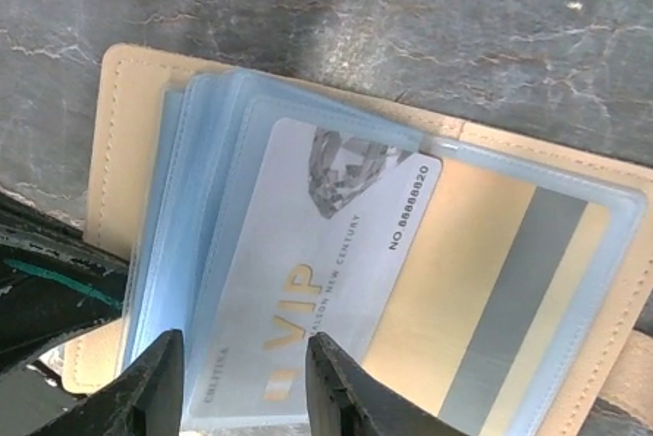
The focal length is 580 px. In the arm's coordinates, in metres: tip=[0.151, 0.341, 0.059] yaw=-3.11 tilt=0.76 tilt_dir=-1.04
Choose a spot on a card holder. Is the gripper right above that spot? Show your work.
Card holder: pixel (461, 231)
Going straight down, the gripper lands at: (254, 337)
Offset right in the picture ≈ 0.049 m
Offset up in the picture ≈ 0.026 m
Picture right, in the arm's axes = (cos(yaw), sin(yaw)) = (cos(-3.11), sin(-3.11)) = (-1.000, -0.032)
Picture up, in the arm's axes = (-sin(yaw), cos(yaw)) = (0.032, -1.000)
Move = offset right × picture right + offset up × picture up = 0.049 × (-1.000, -0.032) + 0.026 × (0.032, -1.000) = (-0.048, -0.028) m
Goal = tip + move = (0.151, 0.341) + (-0.048, -0.028) = (0.103, 0.313) m
Length of the move = √((-0.048)² + (-0.028)²) = 0.056 m
Lined up (within 0.02 m)? 0.056 ≥ 0.02, so no
